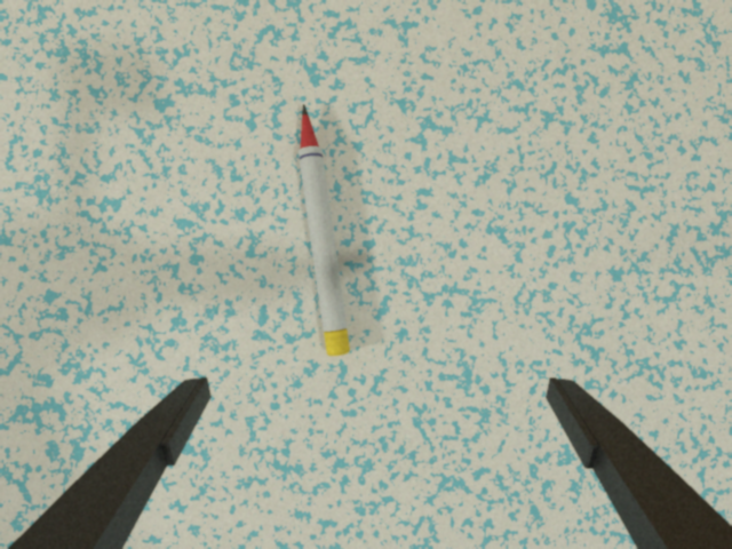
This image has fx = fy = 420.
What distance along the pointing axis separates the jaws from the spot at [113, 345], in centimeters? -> ~9.2 cm.
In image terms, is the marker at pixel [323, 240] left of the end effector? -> Yep.
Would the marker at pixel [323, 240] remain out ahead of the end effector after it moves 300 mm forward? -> Nope.
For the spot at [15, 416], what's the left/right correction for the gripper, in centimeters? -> Left 19.9 cm.
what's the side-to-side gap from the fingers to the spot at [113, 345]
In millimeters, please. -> Left 147 mm.
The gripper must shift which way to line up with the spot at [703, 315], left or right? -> Right.
